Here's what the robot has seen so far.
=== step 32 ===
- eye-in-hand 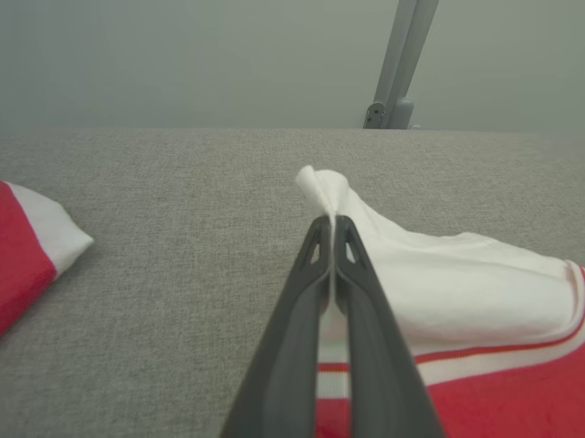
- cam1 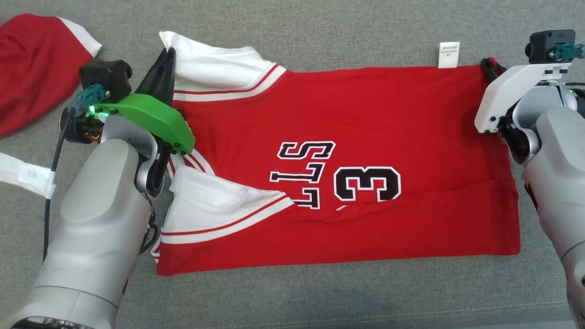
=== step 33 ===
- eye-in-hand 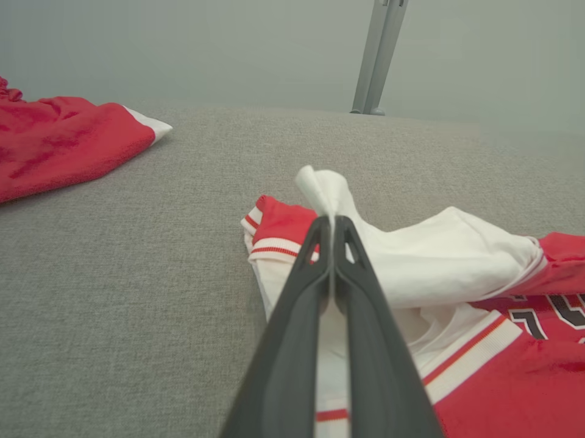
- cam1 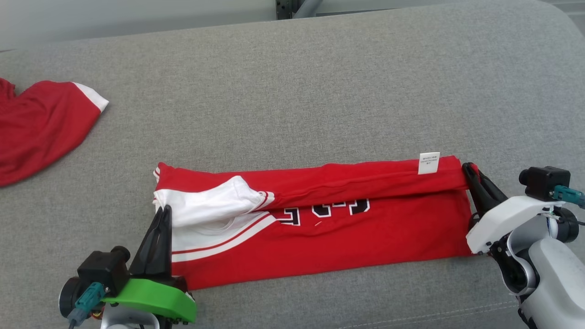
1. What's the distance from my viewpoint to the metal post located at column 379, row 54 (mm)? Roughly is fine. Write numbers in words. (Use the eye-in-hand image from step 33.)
five hundred twenty-two millimetres
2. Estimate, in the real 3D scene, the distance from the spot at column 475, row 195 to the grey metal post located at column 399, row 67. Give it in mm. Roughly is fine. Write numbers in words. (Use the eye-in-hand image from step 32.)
two hundred ninety-two millimetres
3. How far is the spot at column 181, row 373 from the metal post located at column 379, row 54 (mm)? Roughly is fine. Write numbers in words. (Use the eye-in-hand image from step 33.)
five hundred seventy-one millimetres
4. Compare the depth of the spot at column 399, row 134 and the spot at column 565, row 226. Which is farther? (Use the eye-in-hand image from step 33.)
the spot at column 399, row 134
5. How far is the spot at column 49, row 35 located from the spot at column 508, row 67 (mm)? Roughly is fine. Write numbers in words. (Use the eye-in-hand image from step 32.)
six hundred eighteen millimetres
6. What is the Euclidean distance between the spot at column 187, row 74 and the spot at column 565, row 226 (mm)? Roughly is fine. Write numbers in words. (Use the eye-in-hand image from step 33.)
five hundred ninety-two millimetres
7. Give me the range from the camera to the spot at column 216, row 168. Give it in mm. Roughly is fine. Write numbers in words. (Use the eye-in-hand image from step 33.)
two hundred sixty-two millimetres
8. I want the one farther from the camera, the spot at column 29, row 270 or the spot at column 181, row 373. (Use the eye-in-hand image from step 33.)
the spot at column 29, row 270
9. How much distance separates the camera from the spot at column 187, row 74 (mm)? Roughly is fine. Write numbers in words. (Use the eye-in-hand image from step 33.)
five hundred thirty-eight millimetres
